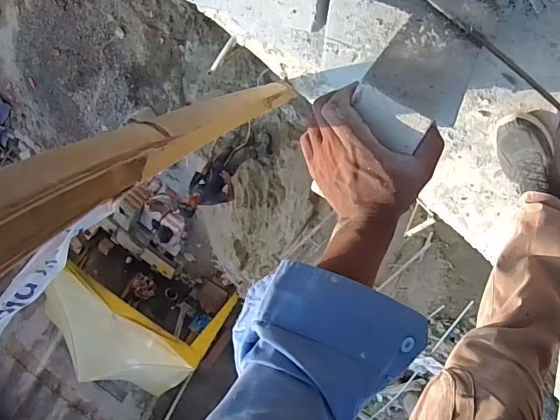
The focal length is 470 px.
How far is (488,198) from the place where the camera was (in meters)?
0.900

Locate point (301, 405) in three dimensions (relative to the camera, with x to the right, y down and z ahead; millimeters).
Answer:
(11, 137, 310)

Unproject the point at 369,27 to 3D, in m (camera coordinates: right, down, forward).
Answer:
(0.106, -0.235, 0.560)

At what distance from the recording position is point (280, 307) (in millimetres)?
360

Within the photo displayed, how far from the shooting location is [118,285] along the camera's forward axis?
332.96 inches

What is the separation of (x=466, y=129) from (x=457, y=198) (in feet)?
0.573

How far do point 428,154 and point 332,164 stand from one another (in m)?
0.090

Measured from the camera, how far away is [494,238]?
955mm

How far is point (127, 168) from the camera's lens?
35.2 centimetres

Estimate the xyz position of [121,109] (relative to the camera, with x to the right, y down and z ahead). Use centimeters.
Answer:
(-222.9, -137.8, 610.8)

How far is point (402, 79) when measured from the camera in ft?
1.287

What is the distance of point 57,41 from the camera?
556.1 centimetres

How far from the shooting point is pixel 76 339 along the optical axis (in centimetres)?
575.6

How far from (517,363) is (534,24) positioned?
530 mm

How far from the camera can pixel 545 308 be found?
0.623m
